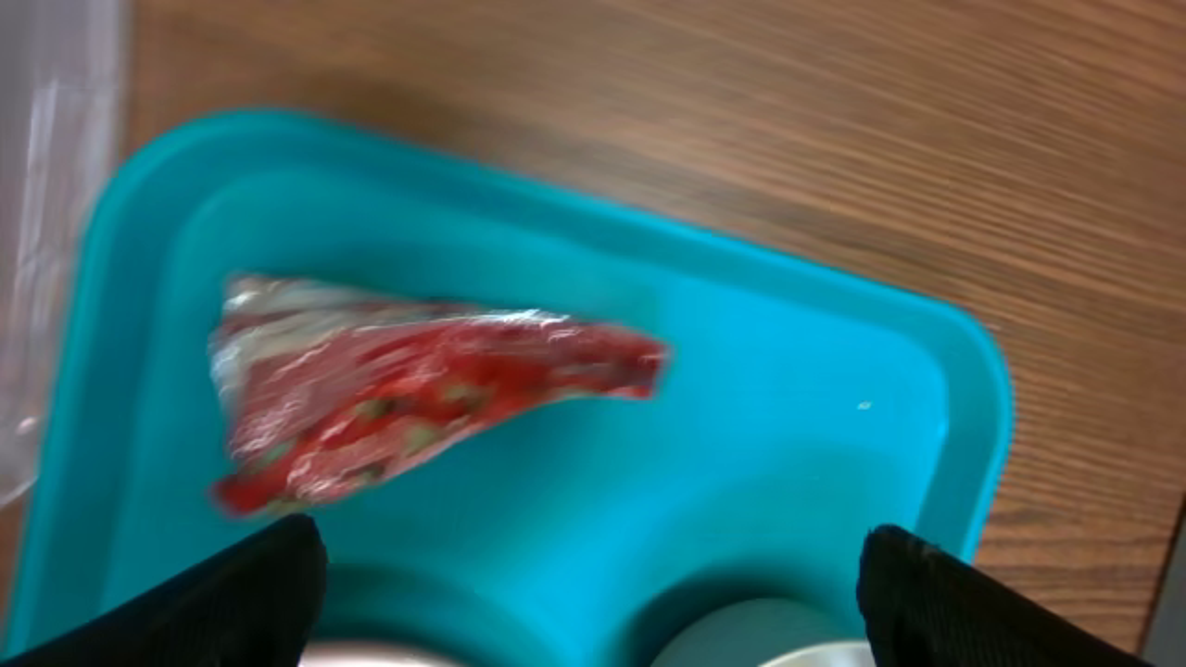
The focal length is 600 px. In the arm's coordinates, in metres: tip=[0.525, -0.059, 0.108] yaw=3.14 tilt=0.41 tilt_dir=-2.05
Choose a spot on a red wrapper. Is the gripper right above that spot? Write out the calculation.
Red wrapper: pixel (364, 378)
Where the gripper would land: (526, 406)
Offset right in the image ≈ -0.047 m
Offset up in the image ≈ 0.014 m
Image right, in the arm's axes = (cos(yaw), sin(yaw)) = (cos(3.14), sin(3.14)) = (-1.000, 0.002)
Image up, in the arm's axes = (-sin(yaw), cos(yaw)) = (-0.002, -1.000)
Move = offset right · image right + offset up · image up = -0.047 · (-1.000, 0.002) + 0.014 · (-0.002, -1.000) = (0.047, -0.014) m
Goal = tip + move = (0.525, -0.059) + (0.047, -0.014) = (0.572, -0.073) m
Length of the move = √(0.047² + (-0.014)²) = 0.049 m
Lined up (within 0.02 m)? 0.049 ≥ 0.02, so no
